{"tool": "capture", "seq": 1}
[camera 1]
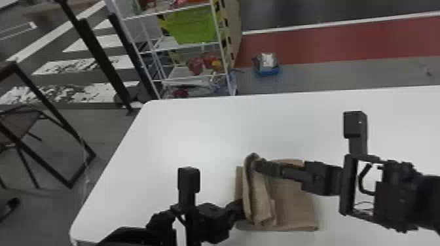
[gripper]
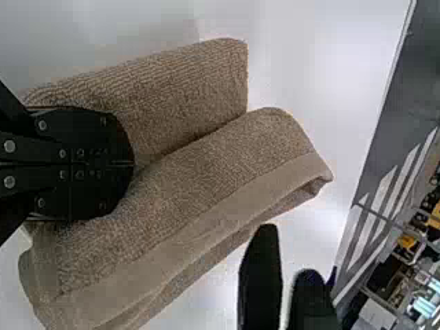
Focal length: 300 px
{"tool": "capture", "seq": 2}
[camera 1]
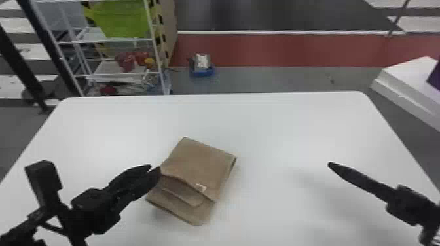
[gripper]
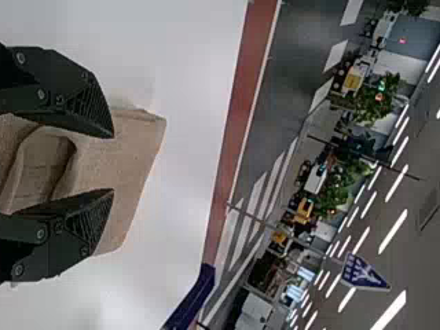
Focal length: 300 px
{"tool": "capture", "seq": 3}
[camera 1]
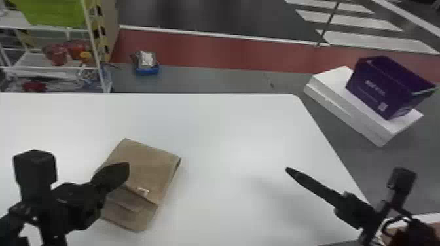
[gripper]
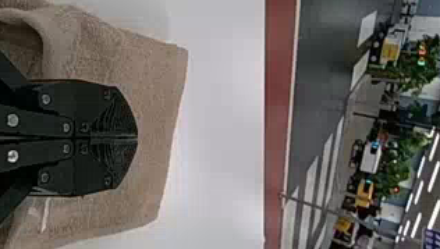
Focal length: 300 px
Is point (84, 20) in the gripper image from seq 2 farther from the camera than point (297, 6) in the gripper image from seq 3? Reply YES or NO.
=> NO.
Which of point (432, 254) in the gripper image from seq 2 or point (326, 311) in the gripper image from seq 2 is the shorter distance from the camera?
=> Point (432, 254) in the gripper image from seq 2.
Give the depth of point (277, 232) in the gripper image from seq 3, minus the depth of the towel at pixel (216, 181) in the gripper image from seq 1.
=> 3621 mm.
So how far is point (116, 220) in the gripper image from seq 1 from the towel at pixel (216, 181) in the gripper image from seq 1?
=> Approx. 65 mm.
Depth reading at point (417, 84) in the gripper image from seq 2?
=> Approx. 9945 mm.
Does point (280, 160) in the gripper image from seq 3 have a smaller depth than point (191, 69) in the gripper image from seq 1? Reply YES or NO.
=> NO.
